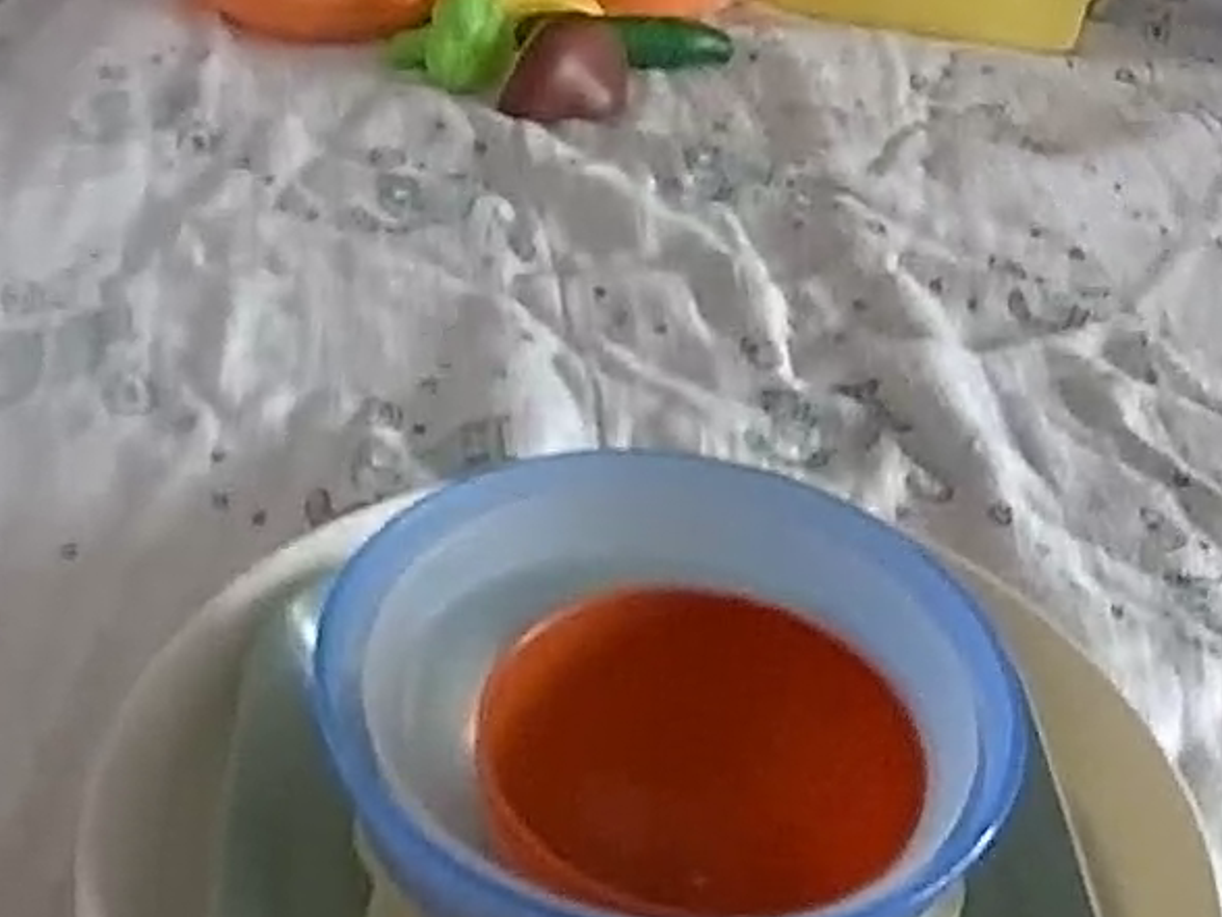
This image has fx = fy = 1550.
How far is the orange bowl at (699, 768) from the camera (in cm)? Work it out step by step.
Real size ≈ 6.8 cm
Edge pixels: (474, 756), (927, 756)
Size in the image = 927 − 474 = 453 px
Distance = focal length × real size / size in the image = 1550 × 6.8 / 453 = 23.3 cm
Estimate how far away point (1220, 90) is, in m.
0.56
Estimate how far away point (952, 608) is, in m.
0.24
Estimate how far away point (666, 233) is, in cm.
42.0
